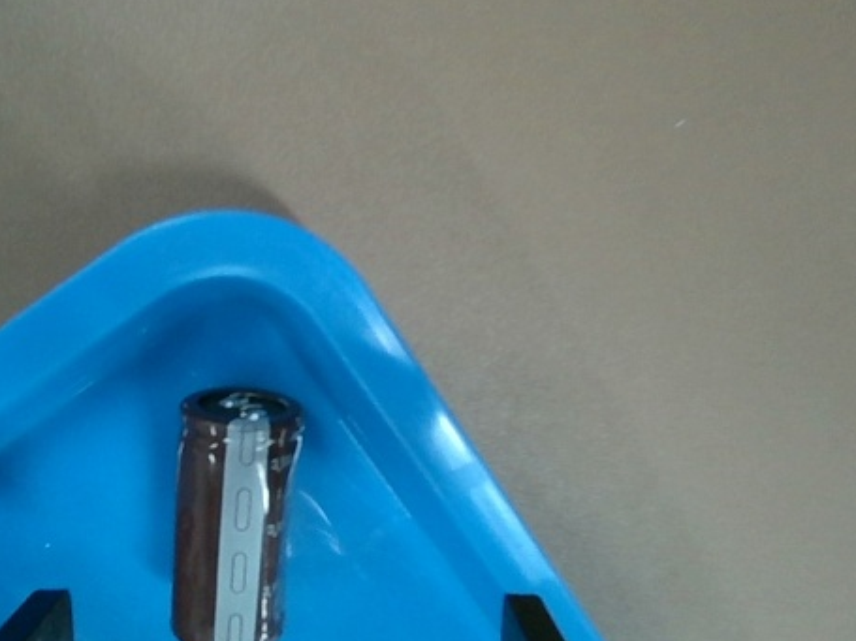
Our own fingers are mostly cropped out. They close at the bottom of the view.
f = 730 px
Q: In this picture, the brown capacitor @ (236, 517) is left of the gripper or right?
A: Left
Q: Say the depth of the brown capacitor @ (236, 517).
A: About 16.6 cm
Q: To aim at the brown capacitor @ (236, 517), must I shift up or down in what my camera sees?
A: Up
